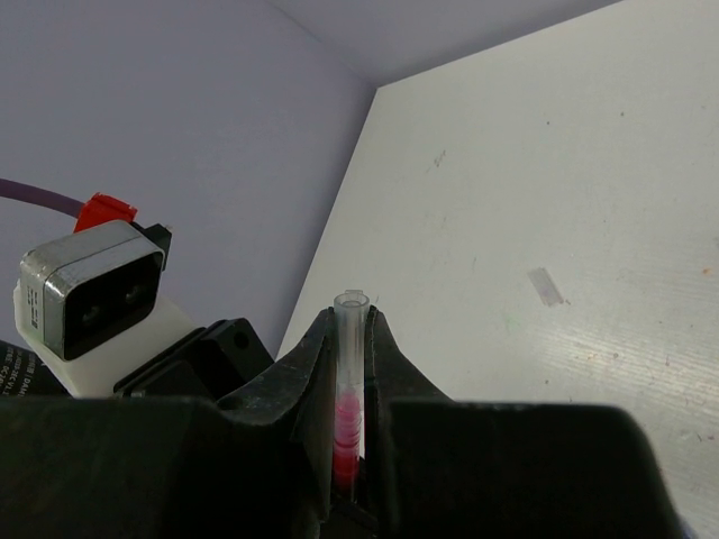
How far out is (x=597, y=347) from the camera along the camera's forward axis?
0.37m

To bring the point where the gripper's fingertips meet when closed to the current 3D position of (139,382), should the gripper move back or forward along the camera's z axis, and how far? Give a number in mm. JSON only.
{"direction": "forward", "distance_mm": 21}

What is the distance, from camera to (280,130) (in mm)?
770

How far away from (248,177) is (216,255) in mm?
142

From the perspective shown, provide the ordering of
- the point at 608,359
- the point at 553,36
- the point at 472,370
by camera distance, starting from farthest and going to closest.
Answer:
1. the point at 553,36
2. the point at 472,370
3. the point at 608,359

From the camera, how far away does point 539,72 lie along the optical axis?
532 mm

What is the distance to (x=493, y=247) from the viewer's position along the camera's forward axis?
49.5cm

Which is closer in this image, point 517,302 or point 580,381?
point 580,381

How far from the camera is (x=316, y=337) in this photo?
4.62 inches

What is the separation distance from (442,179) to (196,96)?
408 mm

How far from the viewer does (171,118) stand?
2.201 feet

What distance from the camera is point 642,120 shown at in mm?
410

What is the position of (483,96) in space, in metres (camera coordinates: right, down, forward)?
(0.156, -0.232, 0.596)

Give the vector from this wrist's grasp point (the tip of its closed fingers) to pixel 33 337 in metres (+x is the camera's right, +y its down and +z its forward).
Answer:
(-0.118, 0.007, 0.012)

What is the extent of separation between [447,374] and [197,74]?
58.5 cm

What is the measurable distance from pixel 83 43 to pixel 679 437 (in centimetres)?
80.3

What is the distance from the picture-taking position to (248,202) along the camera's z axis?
75.1cm

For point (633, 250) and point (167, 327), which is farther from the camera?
point (633, 250)

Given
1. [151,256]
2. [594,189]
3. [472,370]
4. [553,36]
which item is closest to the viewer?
[151,256]

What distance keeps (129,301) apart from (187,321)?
0.04m

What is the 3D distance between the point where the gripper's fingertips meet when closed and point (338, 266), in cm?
58.4

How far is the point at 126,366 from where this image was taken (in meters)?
0.18

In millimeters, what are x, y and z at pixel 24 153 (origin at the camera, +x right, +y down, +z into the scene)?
(-454, -150, 575)

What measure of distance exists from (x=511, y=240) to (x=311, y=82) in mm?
508

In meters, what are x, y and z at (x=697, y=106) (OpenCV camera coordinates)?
(0.284, -0.139, 0.376)

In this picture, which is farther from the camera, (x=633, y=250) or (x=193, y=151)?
(x=193, y=151)

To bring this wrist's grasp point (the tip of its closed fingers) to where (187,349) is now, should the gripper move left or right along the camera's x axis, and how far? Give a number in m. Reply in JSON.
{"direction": "left", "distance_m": 0.073}
